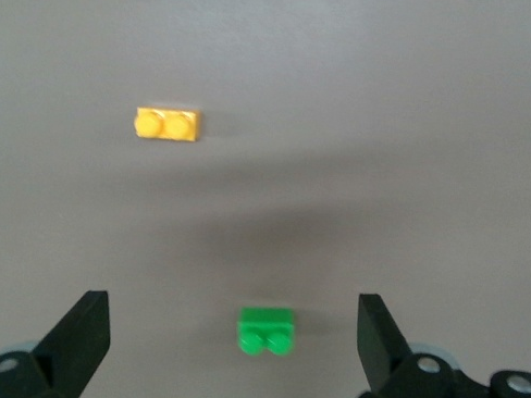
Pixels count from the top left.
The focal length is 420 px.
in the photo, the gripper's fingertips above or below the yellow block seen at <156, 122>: below
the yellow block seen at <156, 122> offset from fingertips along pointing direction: 28.9 cm
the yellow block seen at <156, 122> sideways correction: 10.3 cm to the left
